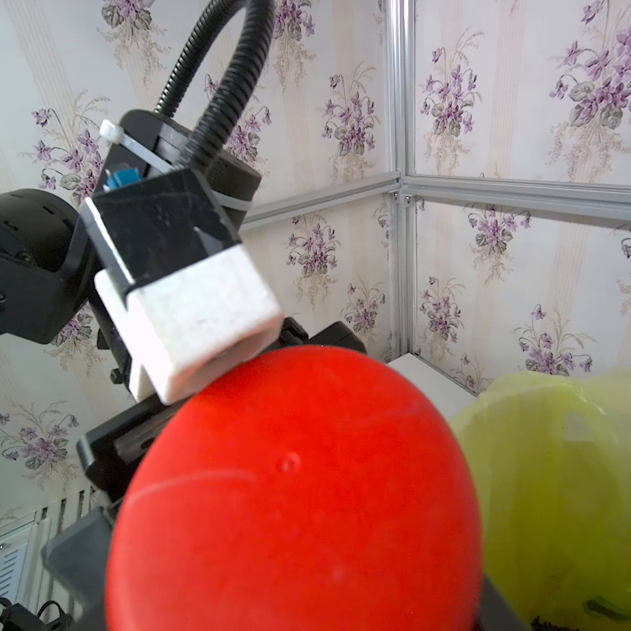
Prompt: How far must the arm move sideways so the gripper is aligned with the yellow-green liner at (x=589, y=464)?
Response: Right 0.225 m.

Prompt: Given the gripper's current pointing direction, how far ahead of the fingertips is the yellow-green liner at (x=589, y=464)?
Response: 0.142 m.

